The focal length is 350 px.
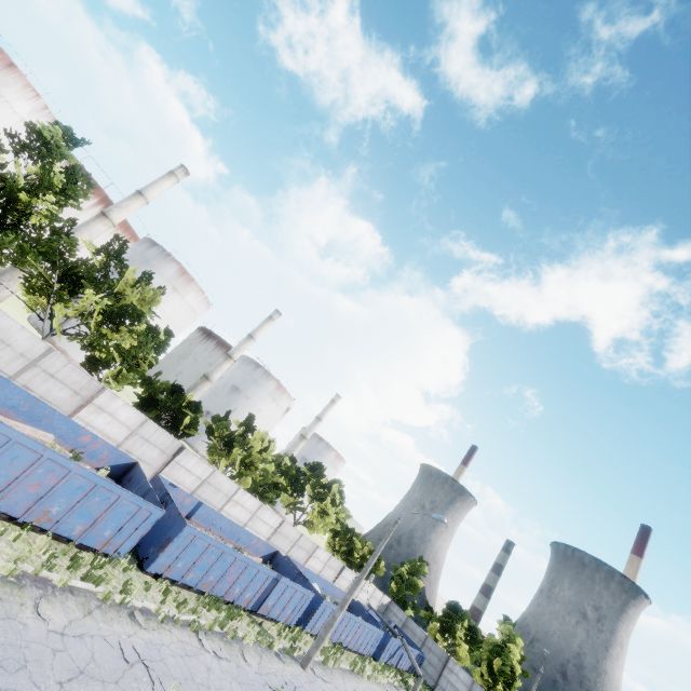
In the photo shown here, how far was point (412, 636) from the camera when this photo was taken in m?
41.1

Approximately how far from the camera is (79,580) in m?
10.8

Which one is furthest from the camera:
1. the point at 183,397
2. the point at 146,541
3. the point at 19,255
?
the point at 183,397

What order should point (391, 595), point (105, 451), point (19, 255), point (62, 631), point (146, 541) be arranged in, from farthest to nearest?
point (391, 595) → point (19, 255) → point (105, 451) → point (146, 541) → point (62, 631)

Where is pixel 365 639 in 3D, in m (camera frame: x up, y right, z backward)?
(-23.39, 1.59, -27.47)

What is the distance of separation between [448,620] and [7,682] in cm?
4832

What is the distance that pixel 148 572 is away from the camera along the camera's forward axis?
14.0 meters

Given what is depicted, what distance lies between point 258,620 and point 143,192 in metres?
44.5

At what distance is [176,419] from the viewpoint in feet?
82.4

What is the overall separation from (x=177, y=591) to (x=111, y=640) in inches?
219

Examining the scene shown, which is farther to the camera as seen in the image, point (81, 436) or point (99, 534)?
point (81, 436)

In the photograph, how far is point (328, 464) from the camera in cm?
7562

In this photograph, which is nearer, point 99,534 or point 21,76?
point 99,534

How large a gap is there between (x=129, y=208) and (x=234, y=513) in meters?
36.7

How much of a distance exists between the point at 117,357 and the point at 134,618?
1797 cm

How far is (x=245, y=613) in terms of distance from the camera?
17.9 metres

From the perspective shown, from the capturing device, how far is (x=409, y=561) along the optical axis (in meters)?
48.8

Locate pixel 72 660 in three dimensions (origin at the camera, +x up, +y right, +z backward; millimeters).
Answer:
(-7601, -6584, -8344)

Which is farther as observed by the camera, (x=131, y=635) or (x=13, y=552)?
(x=131, y=635)

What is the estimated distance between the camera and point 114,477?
1620cm

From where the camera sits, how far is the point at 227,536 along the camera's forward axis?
21.3m

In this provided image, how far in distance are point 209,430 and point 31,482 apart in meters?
18.2

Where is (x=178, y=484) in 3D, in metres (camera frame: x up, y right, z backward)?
(-8.52, -10.24, -21.22)
